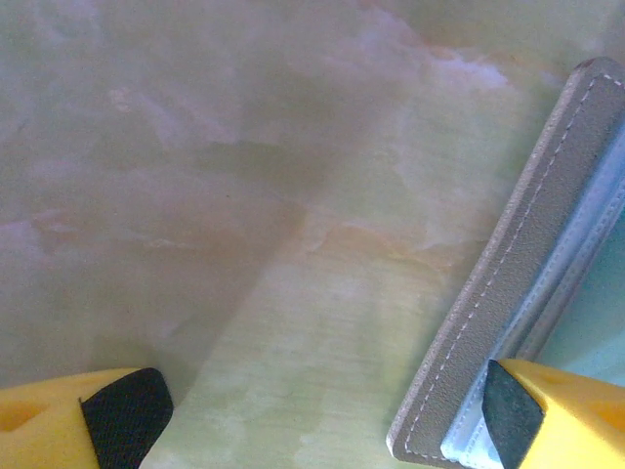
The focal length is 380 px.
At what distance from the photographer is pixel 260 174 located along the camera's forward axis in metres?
0.081

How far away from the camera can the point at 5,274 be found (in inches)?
3.10

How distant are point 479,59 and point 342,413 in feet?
0.291

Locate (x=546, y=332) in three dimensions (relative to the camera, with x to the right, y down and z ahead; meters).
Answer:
(0.059, 0.025, 0.095)

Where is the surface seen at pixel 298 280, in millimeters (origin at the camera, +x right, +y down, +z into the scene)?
(-3, 11, 87)

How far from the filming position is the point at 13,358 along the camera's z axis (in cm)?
8.3

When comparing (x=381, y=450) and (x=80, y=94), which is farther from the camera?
(x=381, y=450)

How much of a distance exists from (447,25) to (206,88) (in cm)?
5.2

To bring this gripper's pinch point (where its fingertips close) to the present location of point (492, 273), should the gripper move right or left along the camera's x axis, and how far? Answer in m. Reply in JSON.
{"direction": "right", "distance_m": 0.042}

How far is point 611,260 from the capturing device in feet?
0.295

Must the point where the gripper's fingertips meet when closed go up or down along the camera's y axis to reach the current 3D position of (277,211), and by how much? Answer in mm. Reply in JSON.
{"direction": "up", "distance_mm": 35}

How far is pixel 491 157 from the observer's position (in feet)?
0.285

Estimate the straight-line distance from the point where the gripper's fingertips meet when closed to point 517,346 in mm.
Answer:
50

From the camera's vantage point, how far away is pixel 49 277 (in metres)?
0.080

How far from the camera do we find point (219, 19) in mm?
74

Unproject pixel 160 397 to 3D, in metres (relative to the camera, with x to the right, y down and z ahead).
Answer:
(-0.036, 0.039, 0.090)

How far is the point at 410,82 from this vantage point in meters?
0.081

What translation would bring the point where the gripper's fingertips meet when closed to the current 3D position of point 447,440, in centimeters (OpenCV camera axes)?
(3.3, 2.2, 0.1)

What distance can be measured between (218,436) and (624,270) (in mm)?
104

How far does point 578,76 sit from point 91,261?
11.5cm

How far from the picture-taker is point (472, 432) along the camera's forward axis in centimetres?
9.5

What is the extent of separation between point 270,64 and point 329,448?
0.092 meters
